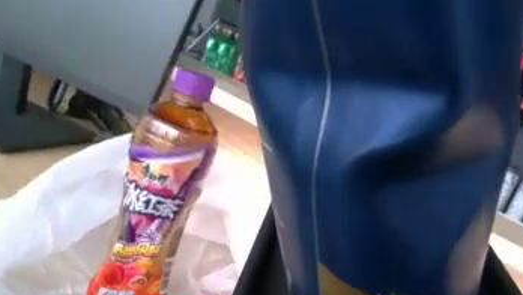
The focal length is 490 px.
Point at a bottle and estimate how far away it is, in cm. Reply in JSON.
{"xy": [172, 149], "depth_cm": 36.0}
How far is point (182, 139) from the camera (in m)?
0.36
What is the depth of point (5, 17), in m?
0.70
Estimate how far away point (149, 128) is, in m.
0.36
